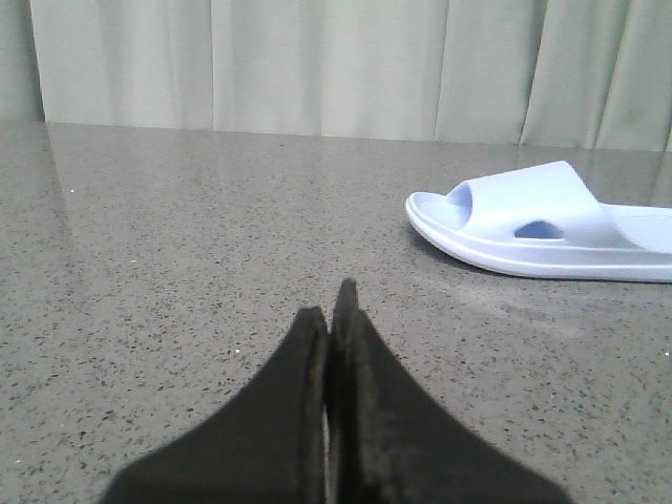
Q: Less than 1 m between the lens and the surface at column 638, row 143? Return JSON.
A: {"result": true}
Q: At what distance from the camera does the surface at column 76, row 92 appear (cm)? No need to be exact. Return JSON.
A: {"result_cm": 74}
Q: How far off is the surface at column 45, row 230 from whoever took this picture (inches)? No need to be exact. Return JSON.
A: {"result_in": 16}
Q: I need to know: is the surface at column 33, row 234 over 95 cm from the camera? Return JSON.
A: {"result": false}
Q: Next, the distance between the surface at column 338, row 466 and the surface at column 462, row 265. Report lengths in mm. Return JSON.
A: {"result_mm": 291}
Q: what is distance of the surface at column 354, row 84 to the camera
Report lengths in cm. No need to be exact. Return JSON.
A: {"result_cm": 71}
